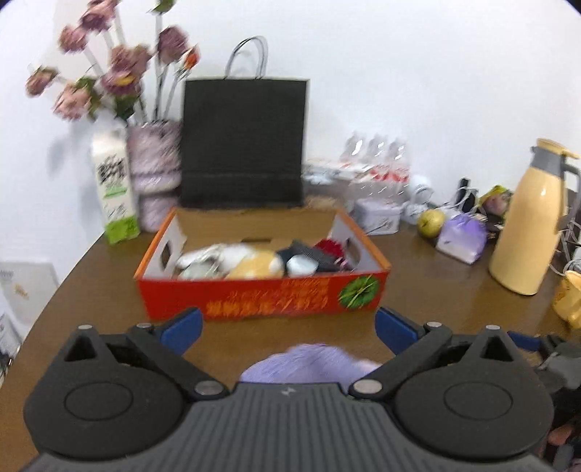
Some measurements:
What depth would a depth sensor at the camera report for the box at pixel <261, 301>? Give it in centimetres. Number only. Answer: 33.4
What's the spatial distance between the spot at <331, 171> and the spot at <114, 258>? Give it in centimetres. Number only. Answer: 48.2
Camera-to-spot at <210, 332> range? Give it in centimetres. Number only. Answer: 32.2
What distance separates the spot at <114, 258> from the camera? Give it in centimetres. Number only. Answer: 45.5
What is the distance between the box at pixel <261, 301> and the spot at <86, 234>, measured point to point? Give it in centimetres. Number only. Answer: 66.6
